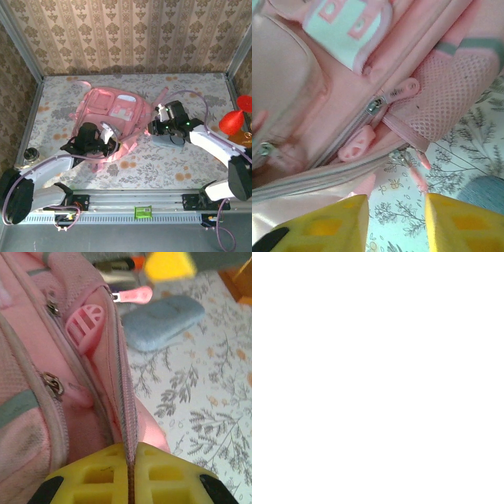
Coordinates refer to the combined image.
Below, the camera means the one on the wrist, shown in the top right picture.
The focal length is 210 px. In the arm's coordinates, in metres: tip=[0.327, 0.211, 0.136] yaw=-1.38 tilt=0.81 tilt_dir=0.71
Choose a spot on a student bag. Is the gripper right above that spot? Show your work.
Student bag: pixel (382, 78)
Going straight down, the gripper lands at: (454, 189)
Error right in the image ≈ -0.037 m
Error up in the image ≈ 0.094 m
Image right, in the arm's axes = (cos(yaw), sin(yaw)) = (cos(-1.38), sin(-1.38)) = (0.190, -0.982)
Image up, in the arm's axes = (-sin(yaw), cos(yaw)) = (0.982, 0.190)
Move = error right × image right + error up × image up = -0.037 × (0.190, -0.982) + 0.094 × (0.982, 0.190) = (0.085, 0.054) m
Target = tip + move = (0.327, 0.211) + (0.085, 0.054) = (0.412, 0.265) m
Length of the move = √(0.085² + 0.054²) = 0.101 m
Lined up (within 0.02 m)? 0.101 ≥ 0.02, so no
